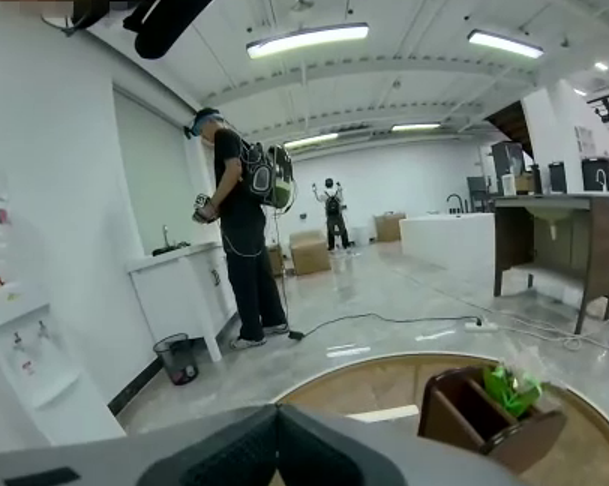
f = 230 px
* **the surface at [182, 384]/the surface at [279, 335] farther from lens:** The surface at [279, 335]
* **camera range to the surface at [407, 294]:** 2.02 m
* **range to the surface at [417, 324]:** 1.42 m
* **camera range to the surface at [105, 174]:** 1.32 m
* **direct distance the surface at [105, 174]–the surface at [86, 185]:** 0.23 m
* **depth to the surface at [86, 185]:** 1.12 m
